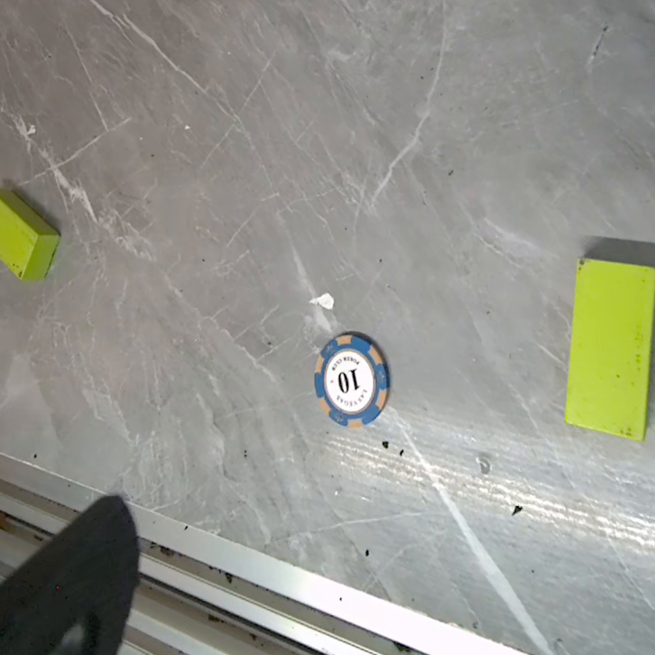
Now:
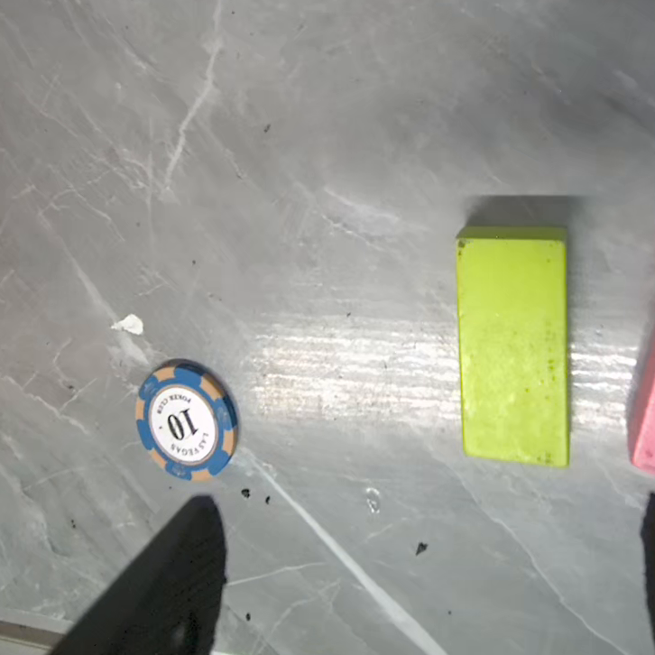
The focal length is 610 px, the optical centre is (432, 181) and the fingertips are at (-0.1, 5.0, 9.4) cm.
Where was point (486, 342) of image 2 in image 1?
[589, 341]
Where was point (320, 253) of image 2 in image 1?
[474, 264]
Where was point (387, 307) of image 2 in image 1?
[517, 310]
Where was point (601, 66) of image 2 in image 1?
out of view
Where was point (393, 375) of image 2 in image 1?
[515, 362]
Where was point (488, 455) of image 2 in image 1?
[581, 425]
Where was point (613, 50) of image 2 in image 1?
out of view
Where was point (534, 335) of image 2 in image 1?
[626, 337]
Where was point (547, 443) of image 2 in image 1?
[629, 420]
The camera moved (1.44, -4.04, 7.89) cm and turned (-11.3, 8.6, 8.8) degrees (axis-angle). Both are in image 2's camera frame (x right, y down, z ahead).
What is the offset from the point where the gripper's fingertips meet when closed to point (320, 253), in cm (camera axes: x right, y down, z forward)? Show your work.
Match in image 1: (474, 264)
Lens distortion: small
Without the rotation = (474, 264) rotated by (11.3, -8.6, -8.8) degrees = (385, 143)
Shift in y = 143 − 253 = -110 px
Pixels from centre = 143 − 181 = -38 px
Depth = (focal length × move down − pixels from centre × move ahead) / shift = (610 × (-4.04) − (-38) × 7.89) / (-110) = (-2464.4 − (-299.82)) / (-110) = -2164.58 / (-110) = 19.7 cm
Right of the camera = (x − centre x) × depth / focal length = (320 − 432) × 19.7 / 610 = -3.6 cm
Down from the camera = (y − centre y) × depth / focal length = (253 − 181) × 19.7 / 610 = 2.3 cm
From the fingertips = (right, down, depth) − fingertips = (-3.6, 2.3, 19.7) − (-0.1, 5.0, 9.4) = (-3.5, -2.7, 10.3) cm
Between the fingers? no
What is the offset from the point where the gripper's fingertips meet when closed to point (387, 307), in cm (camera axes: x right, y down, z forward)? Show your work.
Match in image 1: (517, 310)
Lens distortion: small
Without the rotation = (517, 310) rotated by (11.3, -8.6, -8.8) degrees = (433, 180)
Shift in y = 180 − 307 = -127 px
Pixels from centre = 180 − 181 = -1 px
Depth = (focal length × move down − pixels from centre × move ahead) / shift = (610 × (-4.04) − (-1) × 7.89) / (-127) = (-2464.4 − (-7.89)) / (-127) = -2456.51 / (-127) = 19.3 cm
Right of the camera ≈ -1.4 cm
Down from the camera ≈ 3.7 cm
From the fingertips = (right, down, depth) − fingertips = (-1.4, 3.7, 19.3) − (-0.1, 5.0, 9.4) = (-1.3, -1.3, 9.9) cm
Between the fingers? no
